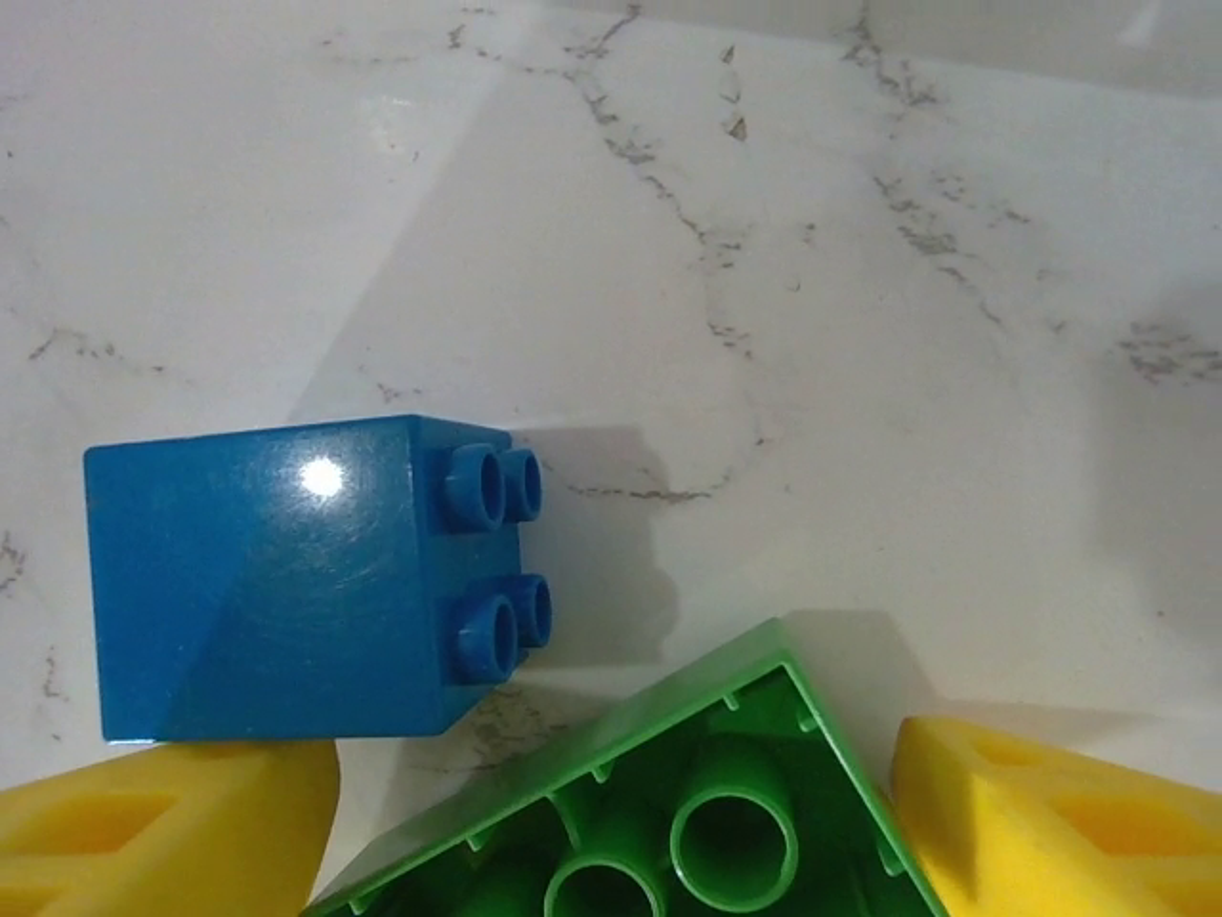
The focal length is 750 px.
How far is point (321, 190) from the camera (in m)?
0.109
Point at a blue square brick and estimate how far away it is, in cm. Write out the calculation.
Position in the image: (302, 581)
Edges: (309, 426), (331, 735)
Size in the image = sqrt((331 - 309)^2 + (735 - 426)^2) = 310 px
Physical size: about 3.1 cm
Distance = focal length * physical size / size in the image = 750 * 3.1 / 310 = 7.5 cm
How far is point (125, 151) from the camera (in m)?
0.115
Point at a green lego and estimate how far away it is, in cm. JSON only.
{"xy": [600, 831], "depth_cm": 8.2}
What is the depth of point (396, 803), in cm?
10.6
